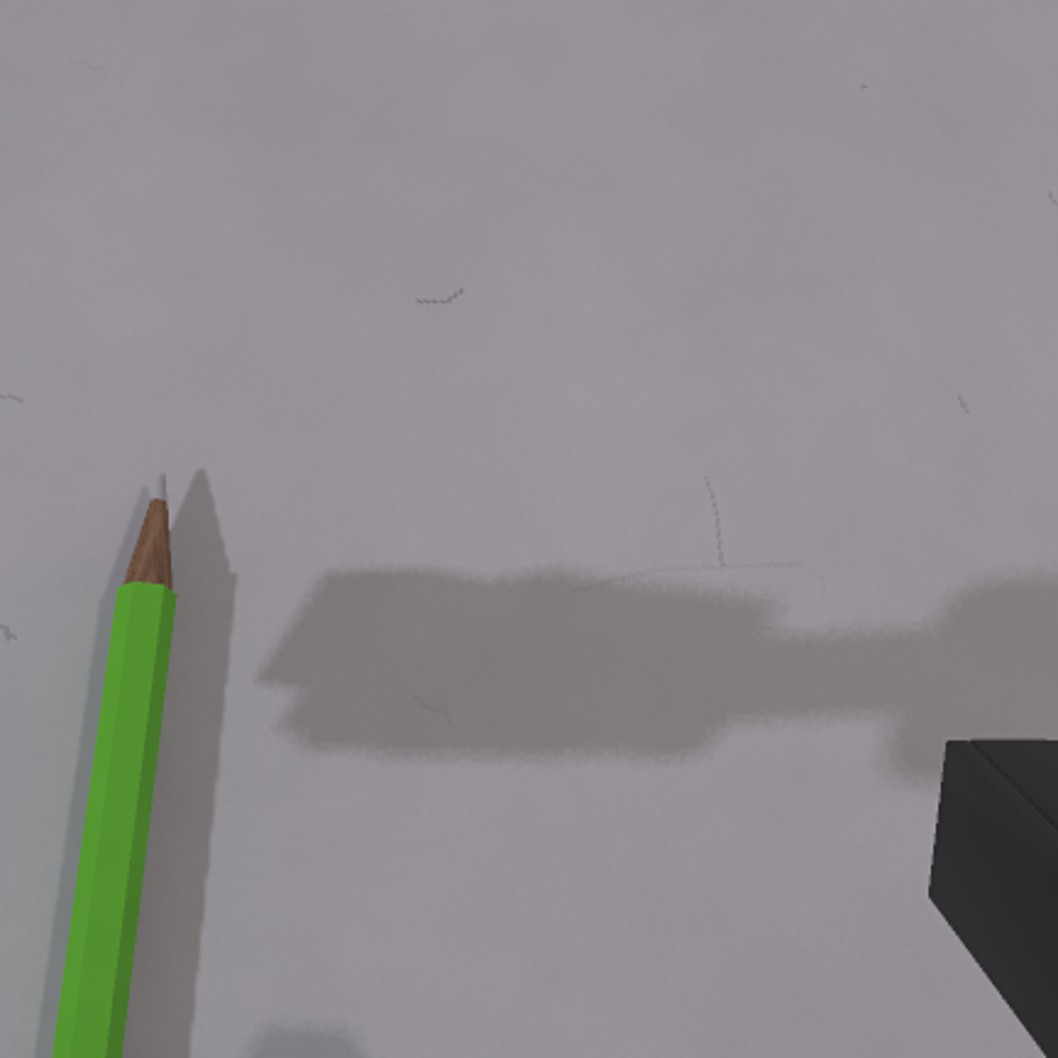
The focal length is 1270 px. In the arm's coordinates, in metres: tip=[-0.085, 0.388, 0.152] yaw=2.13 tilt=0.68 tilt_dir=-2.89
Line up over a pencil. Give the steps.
Pencil: pixel (120, 800)
Spot straight below the gripper: (192, 884)
Gap right in the image ≈ -0.011 m
Gap up in the image ≈ 0.009 m
Image right, in the arm's axes = (cos(yaw), sin(yaw)) = (cos(2.13), sin(2.13)) = (-0.531, 0.848)
Image up, in the arm's axes = (-sin(yaw), cos(yaw)) = (-0.848, -0.531)
Move = gap right * image right + gap up * image up = -0.011 * (-0.531, 0.848) + 0.009 * (-0.848, -0.531) = (-0.002, -0.014) m
Target = tip + move = (-0.085, 0.388) + (-0.002, -0.014) = (-0.087, 0.374) m
Length of the move = sqrt((-0.002)^2 + (-0.014)^2) = 0.014 m
Lined up before the move (within 0.02 m)? 0.014 < 0.02, so yes
